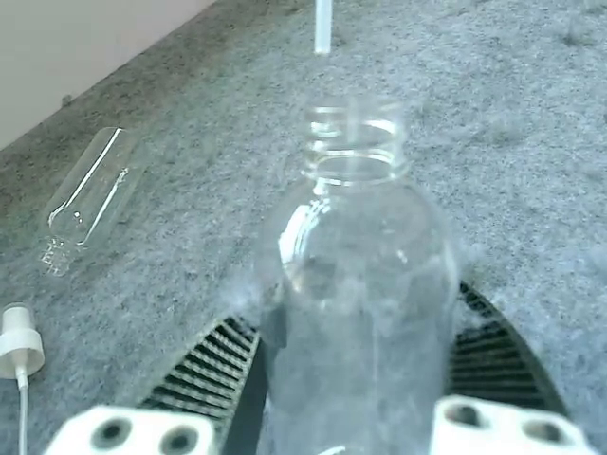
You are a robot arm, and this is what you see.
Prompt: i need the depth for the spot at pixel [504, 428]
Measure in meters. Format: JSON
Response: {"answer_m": 0.070}

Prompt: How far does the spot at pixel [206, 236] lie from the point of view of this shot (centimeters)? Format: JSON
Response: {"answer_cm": 26.8}

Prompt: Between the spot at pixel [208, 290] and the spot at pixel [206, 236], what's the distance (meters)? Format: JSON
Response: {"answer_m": 0.041}

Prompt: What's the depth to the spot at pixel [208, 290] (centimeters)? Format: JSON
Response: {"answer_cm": 24.0}

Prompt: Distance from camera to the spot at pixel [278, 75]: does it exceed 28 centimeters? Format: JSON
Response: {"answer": true}

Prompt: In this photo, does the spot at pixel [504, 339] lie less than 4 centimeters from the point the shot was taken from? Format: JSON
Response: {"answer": false}

